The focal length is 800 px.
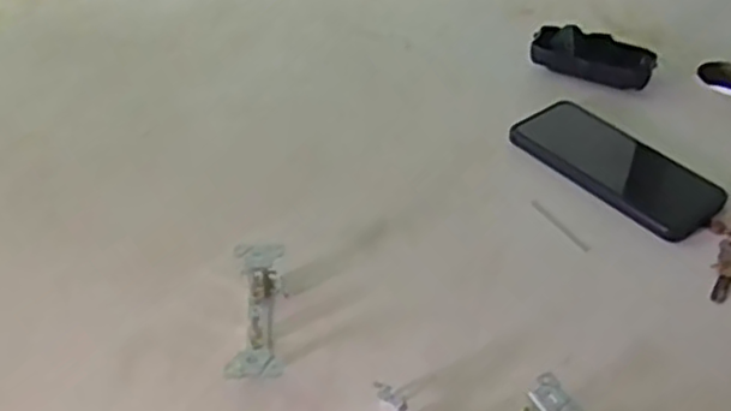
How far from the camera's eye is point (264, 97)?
706mm

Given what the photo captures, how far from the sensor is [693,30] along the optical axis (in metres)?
0.886

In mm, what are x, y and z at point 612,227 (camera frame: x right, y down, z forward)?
(182, 16, 575)

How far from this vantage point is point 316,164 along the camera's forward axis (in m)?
0.634

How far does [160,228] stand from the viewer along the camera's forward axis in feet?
1.901

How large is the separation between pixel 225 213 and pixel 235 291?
0.297 ft

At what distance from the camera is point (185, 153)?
0.647 m

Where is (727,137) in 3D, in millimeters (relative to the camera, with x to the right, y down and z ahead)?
(313, -58, 674)

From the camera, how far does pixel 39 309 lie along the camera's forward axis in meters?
0.514

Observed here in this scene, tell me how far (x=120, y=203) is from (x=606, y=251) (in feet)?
1.162

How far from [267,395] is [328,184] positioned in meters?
0.206

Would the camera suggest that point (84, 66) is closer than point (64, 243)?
No

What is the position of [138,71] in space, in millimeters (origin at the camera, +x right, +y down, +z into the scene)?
(-200, -118, 725)

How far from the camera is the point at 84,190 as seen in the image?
23.83 inches

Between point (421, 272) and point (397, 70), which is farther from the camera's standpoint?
point (397, 70)

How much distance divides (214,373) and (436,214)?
202 millimetres

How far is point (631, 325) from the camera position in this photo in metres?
0.513

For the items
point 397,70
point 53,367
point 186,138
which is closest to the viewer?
point 53,367

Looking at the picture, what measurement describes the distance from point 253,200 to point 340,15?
0.284 m

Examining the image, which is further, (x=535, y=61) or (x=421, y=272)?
(x=535, y=61)

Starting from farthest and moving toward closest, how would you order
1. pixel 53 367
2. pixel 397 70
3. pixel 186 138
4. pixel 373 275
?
pixel 397 70
pixel 186 138
pixel 373 275
pixel 53 367

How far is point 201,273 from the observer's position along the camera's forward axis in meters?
0.539

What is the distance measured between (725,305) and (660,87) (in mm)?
265
